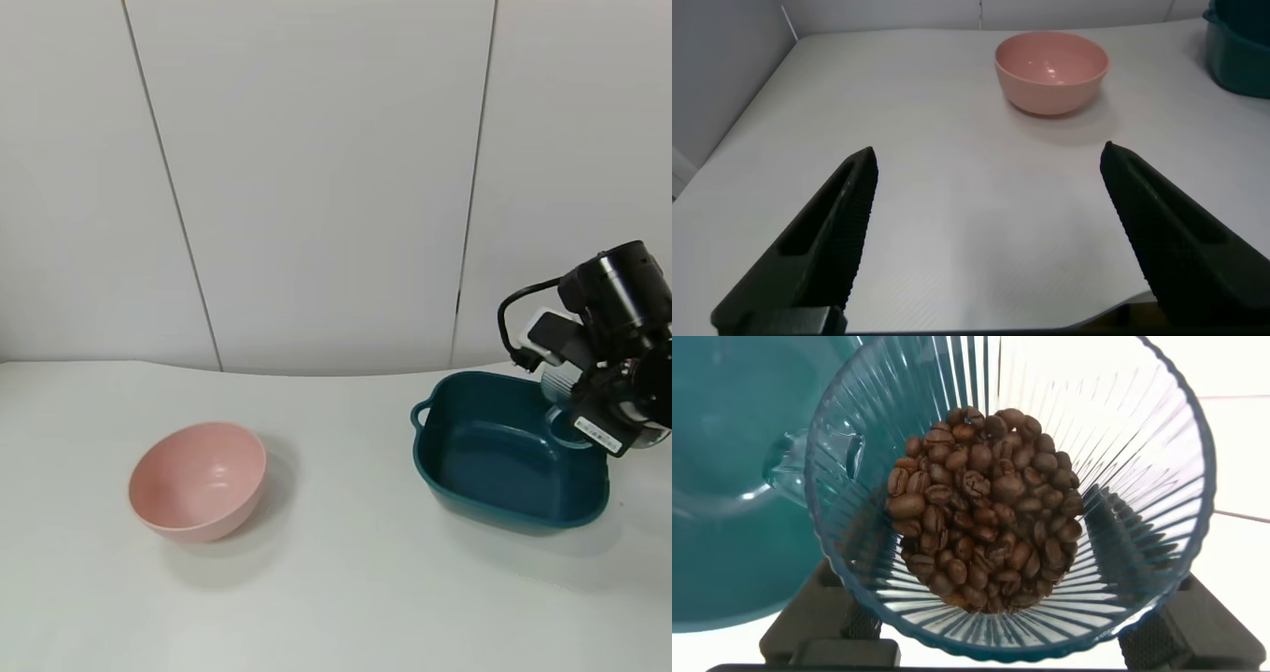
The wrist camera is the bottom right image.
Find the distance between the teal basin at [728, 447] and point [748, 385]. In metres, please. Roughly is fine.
0.04 m
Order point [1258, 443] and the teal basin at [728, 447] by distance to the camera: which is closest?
the teal basin at [728, 447]
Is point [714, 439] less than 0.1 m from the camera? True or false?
false
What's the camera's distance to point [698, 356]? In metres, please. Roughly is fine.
0.16 m
